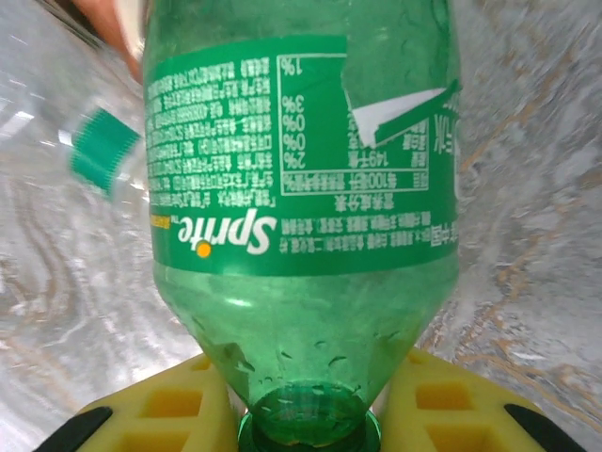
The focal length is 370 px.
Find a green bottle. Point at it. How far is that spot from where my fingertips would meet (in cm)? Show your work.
Where the fingertips would meet: at (306, 365), depth ≈ 9.3 cm
Green bottle: at (302, 117), depth ≈ 5.1 cm
Forward = object depth − fingertip depth = 5.1 − 9.3 = -4.2 cm
Right of the fingertips ≈ -0.1 cm
Down from the fingertips ≈ -5.1 cm
Straight-line distance = √(forward² + right² + down²) = √((-4.2)² + (-0.1)² + (-5.1)²) = 6.6 cm
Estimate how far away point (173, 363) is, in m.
0.165
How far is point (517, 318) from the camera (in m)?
0.135
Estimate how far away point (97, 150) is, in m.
0.122
